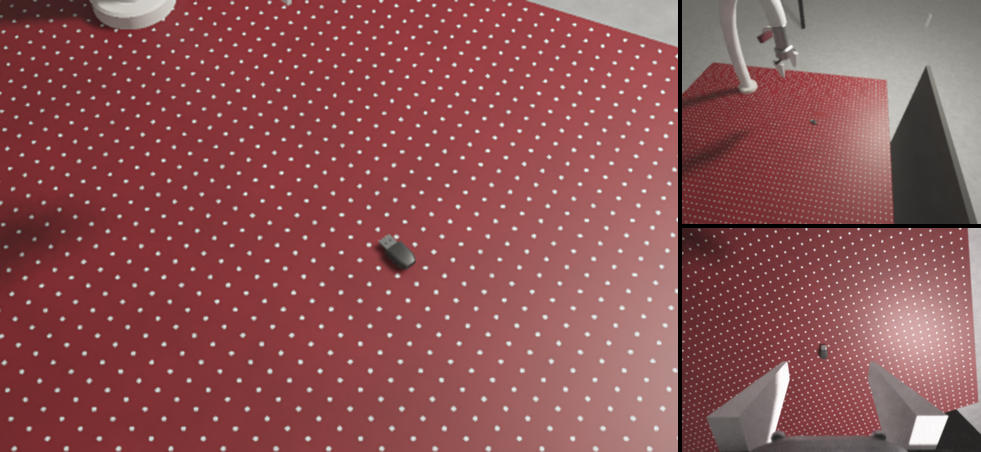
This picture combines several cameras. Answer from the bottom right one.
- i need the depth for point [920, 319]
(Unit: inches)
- I'd estimate 14.1 inches.
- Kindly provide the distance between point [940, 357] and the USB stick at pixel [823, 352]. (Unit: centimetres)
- Straight line: 30.1 centimetres.
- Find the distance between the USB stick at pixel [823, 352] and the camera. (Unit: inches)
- 14.6 inches or so.
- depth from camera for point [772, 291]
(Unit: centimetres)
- Approximately 32.5 centimetres.
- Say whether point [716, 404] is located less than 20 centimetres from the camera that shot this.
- no
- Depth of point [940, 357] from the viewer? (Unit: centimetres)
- 39.9 centimetres.
